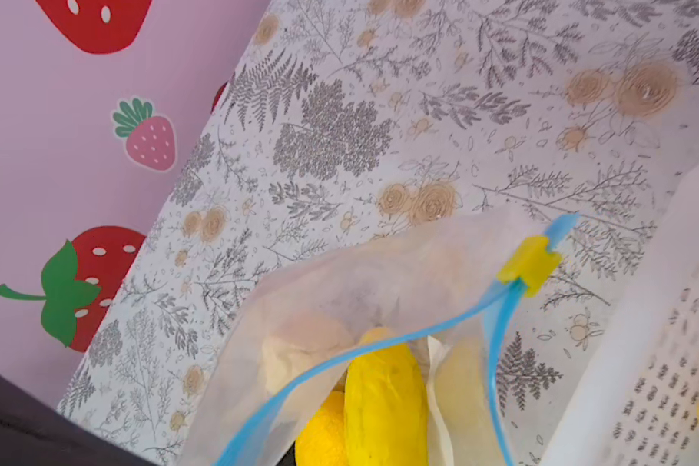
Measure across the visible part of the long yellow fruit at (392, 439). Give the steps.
Actual size ≈ 4.5 cm
Edge pixels: (346, 441), (426, 439)
Size in the image = √((426 − 346)² + (441 − 439)²) = 80 px
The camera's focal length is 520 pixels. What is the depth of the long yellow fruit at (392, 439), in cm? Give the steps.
Depth = focal length × actual size ÷ size in the image = 520 × 4.5 ÷ 80 = 29.2 cm
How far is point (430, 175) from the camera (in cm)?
43.6
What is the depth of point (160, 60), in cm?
64.6
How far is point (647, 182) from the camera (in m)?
0.338
